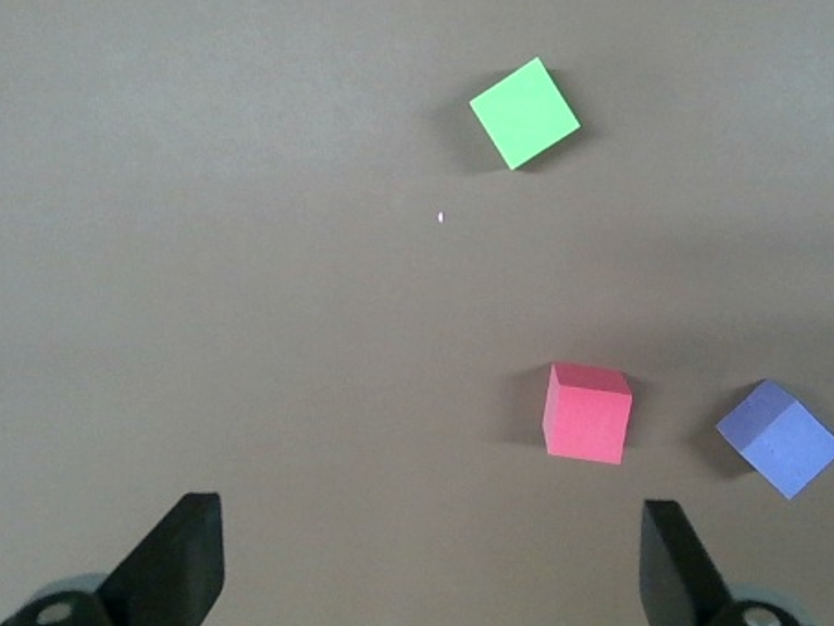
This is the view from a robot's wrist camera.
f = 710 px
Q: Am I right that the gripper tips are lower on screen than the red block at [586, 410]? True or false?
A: true
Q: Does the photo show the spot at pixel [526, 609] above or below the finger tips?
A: below
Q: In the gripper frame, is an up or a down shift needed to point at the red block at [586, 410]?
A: down
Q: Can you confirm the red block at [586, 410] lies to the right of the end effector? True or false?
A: true
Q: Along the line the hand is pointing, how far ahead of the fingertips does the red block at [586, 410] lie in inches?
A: 15.7
